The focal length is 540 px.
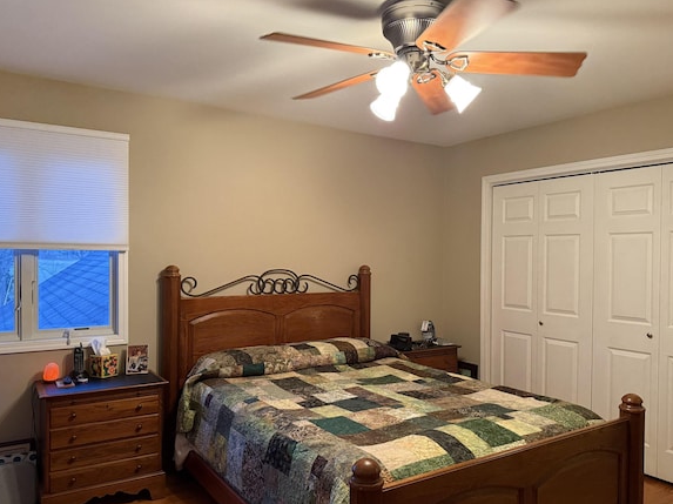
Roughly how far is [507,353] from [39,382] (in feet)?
11.2

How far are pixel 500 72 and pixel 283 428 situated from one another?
5.85 feet

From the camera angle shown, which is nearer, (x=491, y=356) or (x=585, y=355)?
(x=585, y=355)

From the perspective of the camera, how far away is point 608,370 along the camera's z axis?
368cm

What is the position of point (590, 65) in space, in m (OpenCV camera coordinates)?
(1.36, -1.00, 2.85)

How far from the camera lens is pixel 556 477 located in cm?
217

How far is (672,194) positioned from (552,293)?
3.57ft

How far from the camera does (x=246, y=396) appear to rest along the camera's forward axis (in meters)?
2.85

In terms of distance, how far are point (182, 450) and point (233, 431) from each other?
2.70 ft

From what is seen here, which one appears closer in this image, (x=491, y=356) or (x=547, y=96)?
(x=547, y=96)

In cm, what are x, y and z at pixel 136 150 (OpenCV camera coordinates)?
(-128, -65, 349)

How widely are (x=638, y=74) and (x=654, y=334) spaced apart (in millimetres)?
1636

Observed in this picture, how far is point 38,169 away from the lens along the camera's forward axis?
317 centimetres

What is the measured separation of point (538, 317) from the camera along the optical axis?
4170 mm

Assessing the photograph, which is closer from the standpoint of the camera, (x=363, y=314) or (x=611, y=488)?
(x=611, y=488)

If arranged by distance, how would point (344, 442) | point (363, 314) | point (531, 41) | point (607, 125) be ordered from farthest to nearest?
point (363, 314) → point (607, 125) → point (531, 41) → point (344, 442)

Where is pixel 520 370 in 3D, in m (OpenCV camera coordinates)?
(1.50, 0.96, 4.30)

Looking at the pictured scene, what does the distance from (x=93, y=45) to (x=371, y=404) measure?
2.28 meters

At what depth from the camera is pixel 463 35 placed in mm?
1918

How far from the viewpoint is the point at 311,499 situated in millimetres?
1997

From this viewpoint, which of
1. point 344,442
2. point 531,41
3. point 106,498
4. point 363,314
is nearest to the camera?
point 344,442

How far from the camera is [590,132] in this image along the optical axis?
12.3 feet

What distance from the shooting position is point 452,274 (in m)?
4.87
